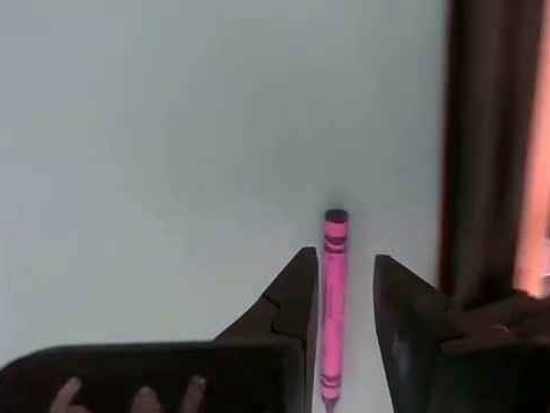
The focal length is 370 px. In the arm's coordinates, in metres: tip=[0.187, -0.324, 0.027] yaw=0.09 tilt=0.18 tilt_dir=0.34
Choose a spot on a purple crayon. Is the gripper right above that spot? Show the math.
Purple crayon: pixel (336, 216)
Where the gripper would land: (328, 236)
Error right in the picture ≈ 0.004 m
Error up in the picture ≈ 0.007 m
Picture right, in the arm's axes = (cos(yaw), sin(yaw)) = (cos(0.09), sin(0.09)) = (0.996, 0.090)
Picture up, in the arm's axes = (-sin(yaw), cos(yaw)) = (-0.090, 0.996)
Move = error right × picture right + error up × picture up = 0.004 × (0.996, 0.090) + 0.007 × (-0.090, 0.996) = (0.003, 0.007) m
New position = tip + move = (0.187, -0.324) + (0.003, 0.007) = (0.190, -0.317) m
Distance to move = √(0.003² + 0.007²) = 0.008 m
Lined up (within 0.02 m)? 0.008 < 0.02, so yes
